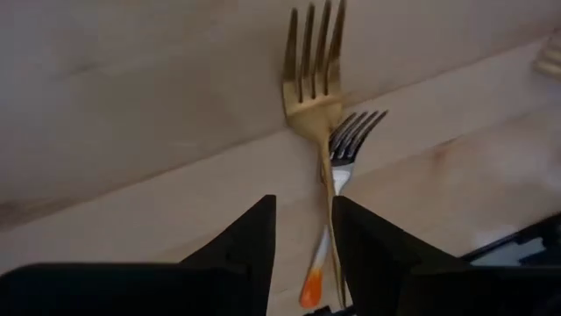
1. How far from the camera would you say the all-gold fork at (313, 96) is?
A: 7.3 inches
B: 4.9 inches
B
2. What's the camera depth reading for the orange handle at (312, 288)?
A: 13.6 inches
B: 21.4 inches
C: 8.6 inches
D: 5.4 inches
C
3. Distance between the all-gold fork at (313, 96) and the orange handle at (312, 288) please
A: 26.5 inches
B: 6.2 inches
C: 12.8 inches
B
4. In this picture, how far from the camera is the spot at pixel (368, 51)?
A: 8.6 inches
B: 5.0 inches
B
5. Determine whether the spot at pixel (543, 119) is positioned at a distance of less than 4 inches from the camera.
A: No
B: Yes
A
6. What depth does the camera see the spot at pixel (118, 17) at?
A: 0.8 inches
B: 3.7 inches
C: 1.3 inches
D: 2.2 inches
B
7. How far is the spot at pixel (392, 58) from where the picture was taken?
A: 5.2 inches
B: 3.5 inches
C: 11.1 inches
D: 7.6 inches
A
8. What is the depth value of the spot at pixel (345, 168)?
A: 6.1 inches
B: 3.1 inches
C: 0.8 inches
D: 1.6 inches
A
